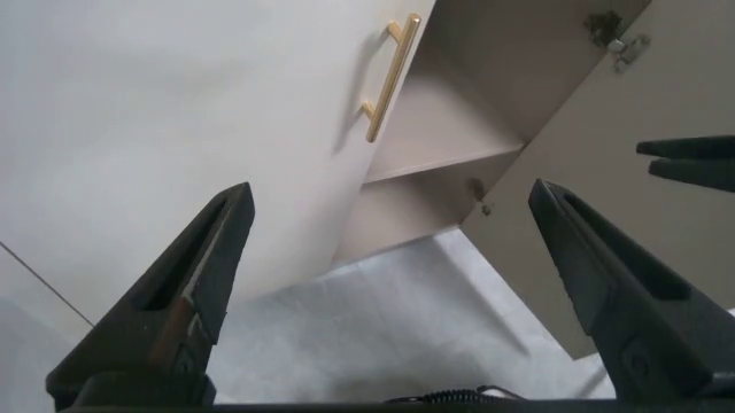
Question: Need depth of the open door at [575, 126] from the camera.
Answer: ~66.7 centimetres.

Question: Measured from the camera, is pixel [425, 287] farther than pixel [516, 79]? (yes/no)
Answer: Yes.

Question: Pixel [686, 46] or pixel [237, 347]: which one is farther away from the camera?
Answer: Pixel [237, 347].

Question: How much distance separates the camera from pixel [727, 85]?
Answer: ~47.7 centimetres.

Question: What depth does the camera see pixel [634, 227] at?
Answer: ~62.0 centimetres.

